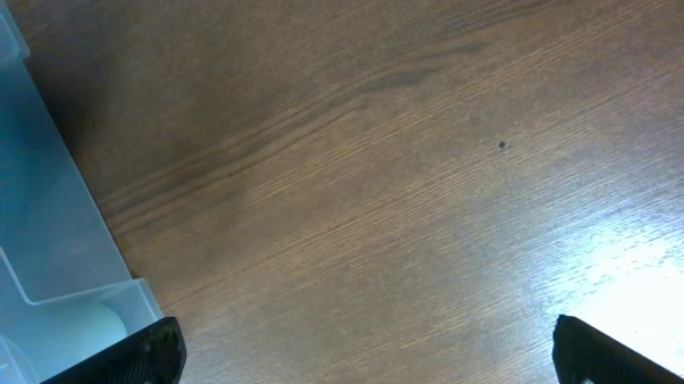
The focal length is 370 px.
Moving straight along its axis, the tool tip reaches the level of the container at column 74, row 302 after 13.1 centimetres.
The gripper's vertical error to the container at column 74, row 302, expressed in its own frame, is 9.9 centimetres down.
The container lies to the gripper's left.
